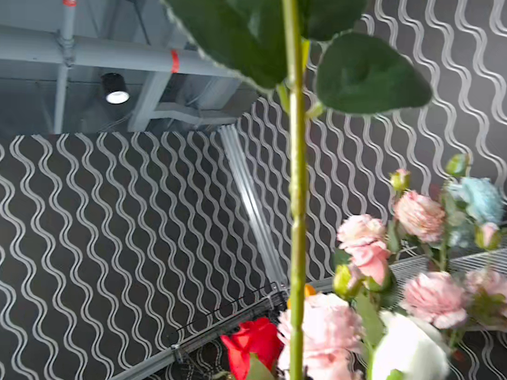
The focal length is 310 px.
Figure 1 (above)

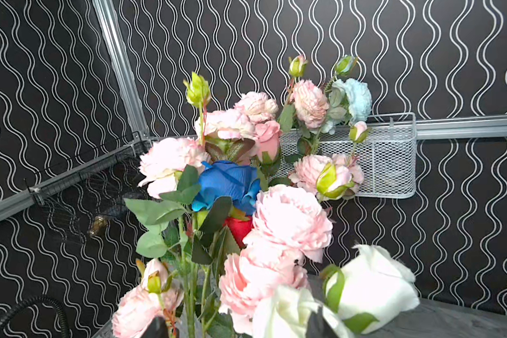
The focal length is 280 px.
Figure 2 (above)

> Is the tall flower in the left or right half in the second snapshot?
left
